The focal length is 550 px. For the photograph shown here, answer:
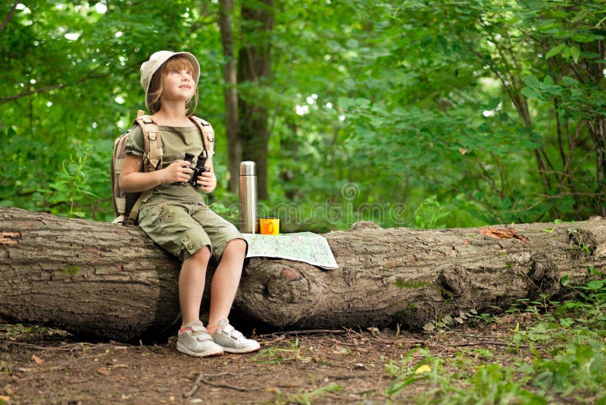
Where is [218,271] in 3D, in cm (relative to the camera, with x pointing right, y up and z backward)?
(-49, -39, -318)

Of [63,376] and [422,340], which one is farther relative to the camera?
[422,340]

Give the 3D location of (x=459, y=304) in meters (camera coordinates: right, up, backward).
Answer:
(1.10, -0.72, -3.89)

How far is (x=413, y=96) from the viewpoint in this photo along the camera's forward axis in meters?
6.70

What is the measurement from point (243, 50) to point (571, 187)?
5.97 m

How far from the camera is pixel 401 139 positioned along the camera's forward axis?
602 centimetres

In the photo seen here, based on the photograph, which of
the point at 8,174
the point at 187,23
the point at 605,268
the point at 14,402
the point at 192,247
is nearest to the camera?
the point at 14,402

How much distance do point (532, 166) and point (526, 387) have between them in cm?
610

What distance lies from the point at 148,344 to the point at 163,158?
1.14m

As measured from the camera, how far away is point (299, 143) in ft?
45.1

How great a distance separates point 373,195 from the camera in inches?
412

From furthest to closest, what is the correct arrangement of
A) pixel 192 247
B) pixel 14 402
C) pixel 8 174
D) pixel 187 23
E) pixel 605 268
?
1. pixel 187 23
2. pixel 8 174
3. pixel 605 268
4. pixel 192 247
5. pixel 14 402

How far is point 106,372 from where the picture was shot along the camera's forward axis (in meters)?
2.76

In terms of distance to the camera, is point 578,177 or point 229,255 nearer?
point 229,255

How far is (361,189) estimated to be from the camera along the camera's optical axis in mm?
9992

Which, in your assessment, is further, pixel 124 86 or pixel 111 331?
pixel 124 86

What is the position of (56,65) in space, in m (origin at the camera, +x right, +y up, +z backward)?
(-2.77, 1.54, -6.21)

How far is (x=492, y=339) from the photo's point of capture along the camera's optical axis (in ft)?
11.6

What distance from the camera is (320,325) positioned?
361cm

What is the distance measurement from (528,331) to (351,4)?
196 inches

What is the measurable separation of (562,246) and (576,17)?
5.70ft

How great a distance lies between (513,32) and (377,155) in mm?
2103

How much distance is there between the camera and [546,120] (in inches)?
287
